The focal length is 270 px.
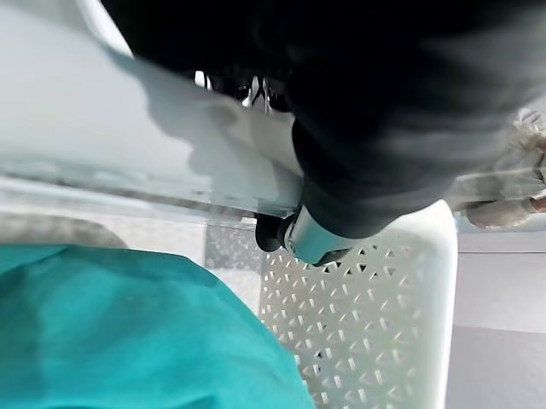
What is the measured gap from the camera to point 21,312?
88 millimetres

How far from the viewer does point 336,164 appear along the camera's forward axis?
63 mm

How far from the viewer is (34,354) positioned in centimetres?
7.9

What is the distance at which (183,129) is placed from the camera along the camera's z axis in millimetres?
67

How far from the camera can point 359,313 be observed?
0.181m

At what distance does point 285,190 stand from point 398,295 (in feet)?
0.392

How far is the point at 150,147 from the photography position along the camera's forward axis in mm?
65

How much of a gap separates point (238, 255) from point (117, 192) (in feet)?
0.478

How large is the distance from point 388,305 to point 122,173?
0.538 ft

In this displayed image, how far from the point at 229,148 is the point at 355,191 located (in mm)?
37

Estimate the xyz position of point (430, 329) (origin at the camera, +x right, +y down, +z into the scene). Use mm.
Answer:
(87, 62, 152)

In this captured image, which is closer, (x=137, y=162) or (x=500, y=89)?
(x=500, y=89)

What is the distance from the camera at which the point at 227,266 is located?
0.229 m

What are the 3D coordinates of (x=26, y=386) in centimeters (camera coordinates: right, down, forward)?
(-7.0, 4.6, 7.3)

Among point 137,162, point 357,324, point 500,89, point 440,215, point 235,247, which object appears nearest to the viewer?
point 500,89

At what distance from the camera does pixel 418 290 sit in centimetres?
15.9

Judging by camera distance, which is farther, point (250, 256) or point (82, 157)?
point (250, 256)

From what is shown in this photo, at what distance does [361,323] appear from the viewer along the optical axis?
7.08 inches

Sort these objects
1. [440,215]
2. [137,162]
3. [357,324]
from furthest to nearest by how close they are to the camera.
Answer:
1. [357,324]
2. [440,215]
3. [137,162]

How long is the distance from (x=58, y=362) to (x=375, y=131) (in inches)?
4.22

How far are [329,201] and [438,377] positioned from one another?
5.52 inches

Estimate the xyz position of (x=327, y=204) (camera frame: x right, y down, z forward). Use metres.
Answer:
(0.014, -0.005, 0.077)
